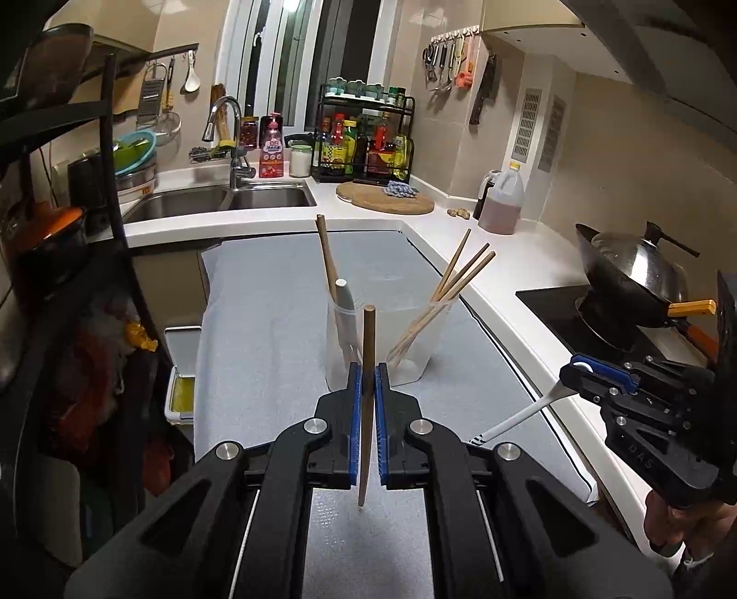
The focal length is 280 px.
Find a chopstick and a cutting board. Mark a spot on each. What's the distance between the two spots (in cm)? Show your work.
Chopstick: pixel (369, 313), depth: about 12.0 cm
Cutting board: pixel (364, 196), depth: about 89.1 cm
Difference in the image plane: about 34.5 cm
Depth difference = 89.1 - 12.0 = 77.1 cm
Distance = sqrt(difference in the image plane^2 + depth difference^2) = sqrt(34.5^2 + 77.1^2) = 84.5 cm
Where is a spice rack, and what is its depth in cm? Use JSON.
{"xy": [354, 107], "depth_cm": 97.4}
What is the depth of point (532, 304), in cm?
52.3
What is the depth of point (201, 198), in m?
0.947
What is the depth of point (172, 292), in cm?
70.0
